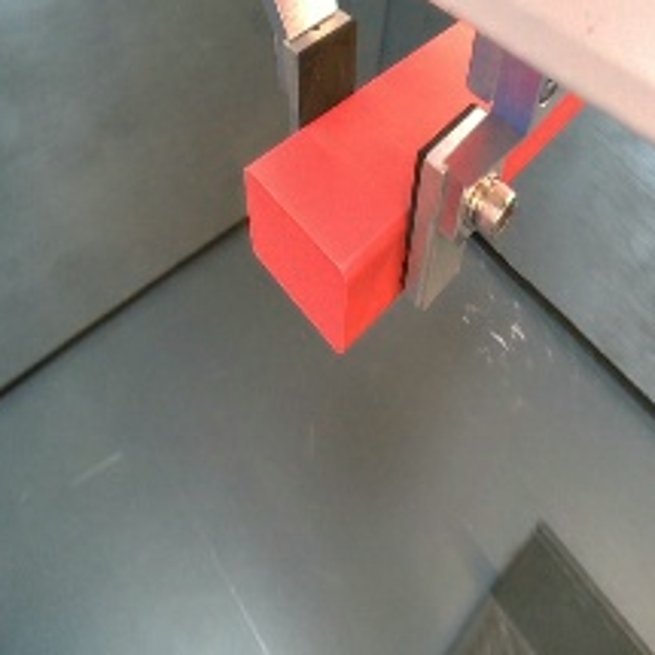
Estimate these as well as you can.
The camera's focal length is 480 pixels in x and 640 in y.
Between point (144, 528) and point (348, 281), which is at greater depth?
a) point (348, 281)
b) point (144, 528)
b
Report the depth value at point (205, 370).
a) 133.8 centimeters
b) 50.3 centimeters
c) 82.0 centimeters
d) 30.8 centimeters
d
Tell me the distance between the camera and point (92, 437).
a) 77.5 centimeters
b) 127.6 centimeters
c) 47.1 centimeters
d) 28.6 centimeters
d
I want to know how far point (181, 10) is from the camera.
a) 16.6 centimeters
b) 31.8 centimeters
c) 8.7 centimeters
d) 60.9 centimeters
b
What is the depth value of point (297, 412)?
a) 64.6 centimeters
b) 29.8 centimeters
b
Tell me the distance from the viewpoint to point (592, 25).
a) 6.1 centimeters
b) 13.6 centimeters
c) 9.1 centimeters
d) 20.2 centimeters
a
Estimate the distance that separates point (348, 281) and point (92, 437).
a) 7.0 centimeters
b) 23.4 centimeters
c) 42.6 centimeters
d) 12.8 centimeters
b
